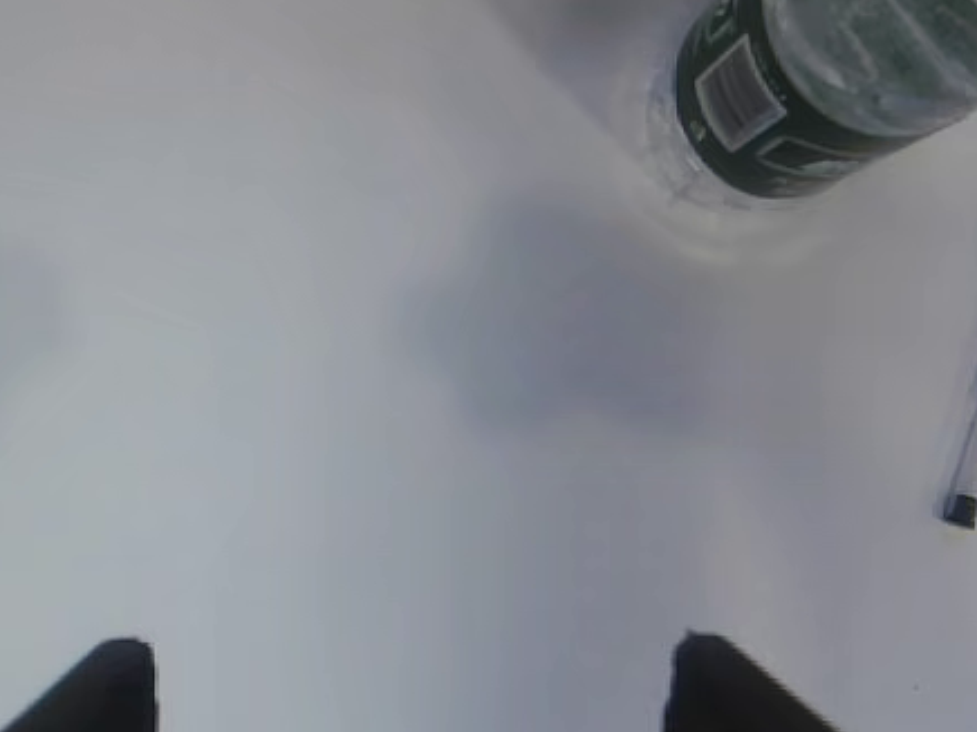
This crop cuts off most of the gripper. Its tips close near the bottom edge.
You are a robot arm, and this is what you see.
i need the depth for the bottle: 22.3 cm
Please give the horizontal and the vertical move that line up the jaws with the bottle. Right 9.0 cm / up 6.5 cm
